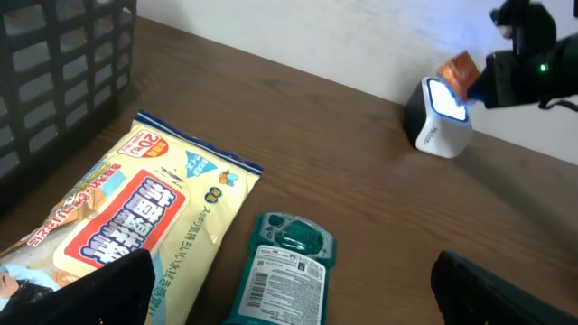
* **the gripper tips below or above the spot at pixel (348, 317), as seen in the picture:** Above.
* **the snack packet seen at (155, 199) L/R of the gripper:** Left.
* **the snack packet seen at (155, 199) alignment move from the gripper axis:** Left: 10.5 centimeters, down: 5.3 centimeters.
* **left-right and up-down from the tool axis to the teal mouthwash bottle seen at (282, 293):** Left: 0.6 centimeters, down: 9.7 centimeters.
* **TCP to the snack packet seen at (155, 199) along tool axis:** 12.0 centimeters.
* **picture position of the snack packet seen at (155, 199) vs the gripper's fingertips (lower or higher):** Higher.
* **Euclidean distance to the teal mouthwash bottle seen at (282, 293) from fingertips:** 12.0 centimeters.
